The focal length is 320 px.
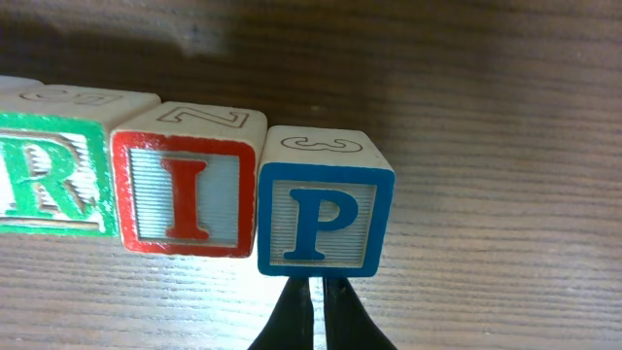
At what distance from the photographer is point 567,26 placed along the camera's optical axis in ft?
0.287

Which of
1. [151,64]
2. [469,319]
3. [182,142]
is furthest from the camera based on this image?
[469,319]

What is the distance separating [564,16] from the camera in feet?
0.283

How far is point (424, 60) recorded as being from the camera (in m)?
0.089

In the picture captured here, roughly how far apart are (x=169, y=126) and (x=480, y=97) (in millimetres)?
86

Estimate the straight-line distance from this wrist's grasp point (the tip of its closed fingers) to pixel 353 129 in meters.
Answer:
0.050

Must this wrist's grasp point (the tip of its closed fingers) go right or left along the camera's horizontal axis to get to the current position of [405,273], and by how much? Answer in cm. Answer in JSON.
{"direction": "right", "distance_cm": 3.7}

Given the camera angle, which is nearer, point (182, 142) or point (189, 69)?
point (182, 142)

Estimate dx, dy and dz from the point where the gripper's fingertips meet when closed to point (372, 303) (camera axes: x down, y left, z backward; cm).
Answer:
(1.6, -2.5, -2.7)

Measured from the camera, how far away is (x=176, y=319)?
0.393ft

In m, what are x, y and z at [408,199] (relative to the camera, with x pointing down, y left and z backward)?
(0.009, -0.034, -0.106)

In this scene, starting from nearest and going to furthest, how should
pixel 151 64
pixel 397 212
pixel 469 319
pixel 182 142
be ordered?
pixel 182 142 → pixel 151 64 → pixel 397 212 → pixel 469 319

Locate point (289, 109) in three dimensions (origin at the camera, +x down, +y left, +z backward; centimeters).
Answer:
(-1.9, 0.5, -9.2)

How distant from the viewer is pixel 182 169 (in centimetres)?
6.5

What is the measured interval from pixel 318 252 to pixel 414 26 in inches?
2.57

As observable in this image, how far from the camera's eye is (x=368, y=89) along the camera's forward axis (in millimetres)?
91

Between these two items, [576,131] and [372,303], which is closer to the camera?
[576,131]

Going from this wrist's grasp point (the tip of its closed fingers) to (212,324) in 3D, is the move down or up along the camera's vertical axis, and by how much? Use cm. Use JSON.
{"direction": "down", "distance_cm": 2.4}

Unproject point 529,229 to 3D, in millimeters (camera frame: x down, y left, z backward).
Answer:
(20, -80, -113)

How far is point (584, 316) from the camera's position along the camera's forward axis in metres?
0.131

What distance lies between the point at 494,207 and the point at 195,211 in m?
0.098

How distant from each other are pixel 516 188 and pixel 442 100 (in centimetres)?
4.2

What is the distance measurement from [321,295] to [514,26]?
10.4 cm

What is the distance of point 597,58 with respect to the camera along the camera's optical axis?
0.299ft

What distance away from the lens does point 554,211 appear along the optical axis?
0.110m
